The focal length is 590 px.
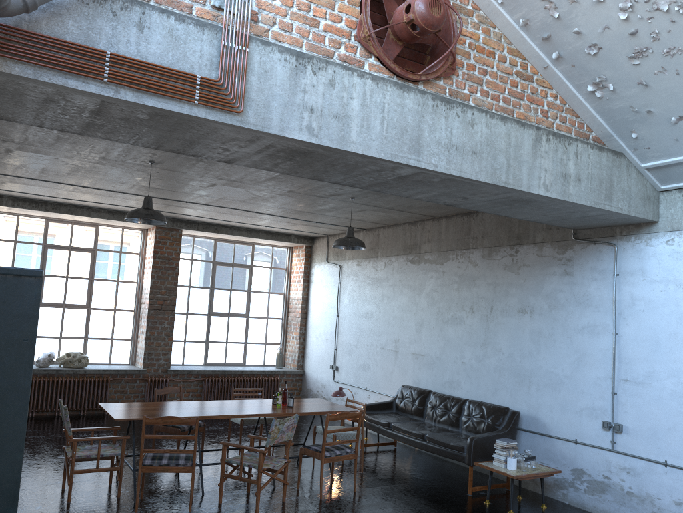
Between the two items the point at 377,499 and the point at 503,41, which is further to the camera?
the point at 377,499

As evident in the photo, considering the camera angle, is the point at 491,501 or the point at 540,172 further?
the point at 491,501

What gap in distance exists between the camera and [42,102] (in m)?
3.88

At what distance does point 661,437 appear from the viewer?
6.44 metres

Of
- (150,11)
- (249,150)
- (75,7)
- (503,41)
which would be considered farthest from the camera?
(503,41)

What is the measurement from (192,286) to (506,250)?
24.0ft

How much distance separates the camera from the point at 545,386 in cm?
780

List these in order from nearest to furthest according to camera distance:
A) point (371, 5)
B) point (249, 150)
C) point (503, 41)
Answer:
point (249, 150)
point (371, 5)
point (503, 41)

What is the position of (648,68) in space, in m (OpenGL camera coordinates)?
(2.77, 1.69, -5.33)

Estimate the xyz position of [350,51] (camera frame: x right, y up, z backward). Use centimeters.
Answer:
(7, 165, -477)

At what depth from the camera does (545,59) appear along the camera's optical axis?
18.8 ft

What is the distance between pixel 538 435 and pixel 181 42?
6551 millimetres

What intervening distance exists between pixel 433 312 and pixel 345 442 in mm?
3342

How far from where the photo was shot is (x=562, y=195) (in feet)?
19.2

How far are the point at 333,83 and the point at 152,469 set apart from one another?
14.3ft

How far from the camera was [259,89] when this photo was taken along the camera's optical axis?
4218 millimetres

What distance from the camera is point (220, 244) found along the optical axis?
13.5 m

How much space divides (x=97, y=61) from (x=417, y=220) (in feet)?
24.5

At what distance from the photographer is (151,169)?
7.33 metres

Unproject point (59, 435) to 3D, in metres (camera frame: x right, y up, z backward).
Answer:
(-4.44, -2.81, -9.31)

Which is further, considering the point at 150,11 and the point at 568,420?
the point at 568,420

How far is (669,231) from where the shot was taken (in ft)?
21.6

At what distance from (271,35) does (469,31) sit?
2.06 m
